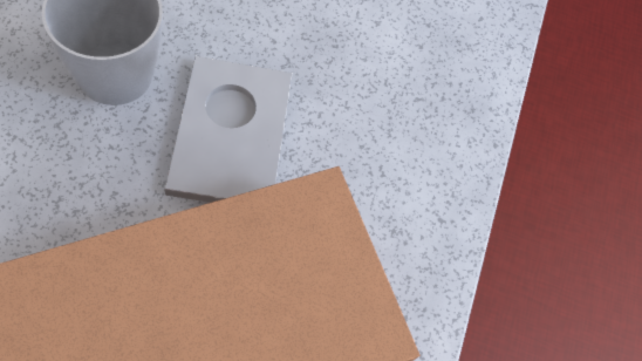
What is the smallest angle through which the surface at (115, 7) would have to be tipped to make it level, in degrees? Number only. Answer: 81
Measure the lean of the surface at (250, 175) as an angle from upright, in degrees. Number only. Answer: 90
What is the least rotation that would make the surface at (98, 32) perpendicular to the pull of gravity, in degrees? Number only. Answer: 79
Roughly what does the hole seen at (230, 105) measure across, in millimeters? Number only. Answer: 41
